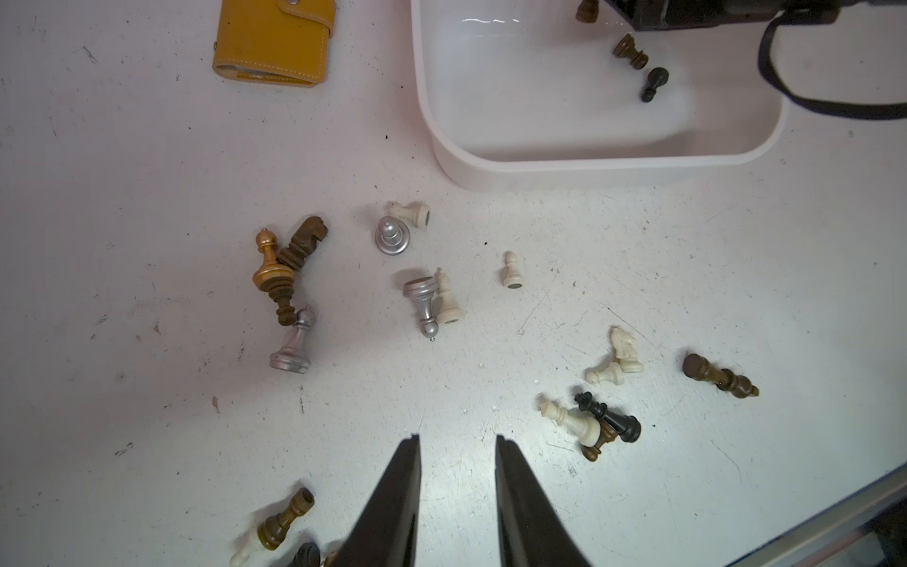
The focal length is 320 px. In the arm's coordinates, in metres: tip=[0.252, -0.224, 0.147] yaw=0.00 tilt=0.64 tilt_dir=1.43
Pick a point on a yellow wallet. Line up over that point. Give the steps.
Yellow wallet: at (272, 34)
Going straight down, the gripper lands at: (435, 386)
Error right in the picture ≈ -0.121 m
Error up in the picture ≈ 0.237 m
Picture right, in the arm's axes = (cos(yaw), sin(yaw)) = (cos(0.00), sin(0.00)) = (1.000, 0.000)
Picture up, in the arm's axes = (-sin(yaw), cos(yaw)) = (0.000, 1.000)
Move = error right × picture right + error up × picture up = -0.121 × (1.000, 0.000) + 0.237 × (0.000, 1.000) = (-0.121, 0.237) m
New position = tip + move = (0.252, -0.224) + (-0.121, 0.237) = (0.131, 0.013) m
Distance to move = √((-0.121)² + 0.237²) = 0.266 m
Lined up already (within 0.02 m)? 0.266 ≥ 0.02, so no
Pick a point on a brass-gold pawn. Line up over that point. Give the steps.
Brass-gold pawn: at (272, 278)
Going straight down, the gripper lands at: (435, 386)
Error right in the picture ≈ -0.107 m
Error up in the picture ≈ 0.068 m
Picture right, in the arm's axes = (cos(yaw), sin(yaw)) = (cos(0.00), sin(0.00)) = (1.000, 0.000)
Picture up, in the arm's axes = (-sin(yaw), cos(yaw)) = (0.000, 1.000)
Move = error right × picture right + error up × picture up = -0.107 × (1.000, 0.000) + 0.068 × (0.000, 1.000) = (-0.107, 0.068) m
New position = tip + move = (0.252, -0.224) + (-0.107, 0.068) = (0.145, -0.156) m
Distance to move = √((-0.107)² + 0.068²) = 0.127 m
Lined up already (within 0.02 m)? 0.127 ≥ 0.02, so no
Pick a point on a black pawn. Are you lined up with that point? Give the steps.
Black pawn: at (659, 73)
Going straight down, the gripper lands at: (435, 386)
Error right in the picture ≈ 0.183 m
Error up in the picture ≈ 0.232 m
Picture right, in the arm's axes = (cos(yaw), sin(yaw)) = (cos(0.00), sin(0.00)) = (1.000, 0.000)
Picture up, in the arm's axes = (-sin(yaw), cos(yaw)) = (0.000, 1.000)
Move = error right × picture right + error up × picture up = 0.183 × (1.000, 0.000) + 0.232 × (0.000, 1.000) = (0.183, 0.232) m
New position = tip + move = (0.252, -0.224) + (0.183, 0.232) = (0.435, 0.008) m
Distance to move = √(0.183² + 0.232²) = 0.295 m
Lined up (within 0.02 m)? 0.295 ≥ 0.02, so no
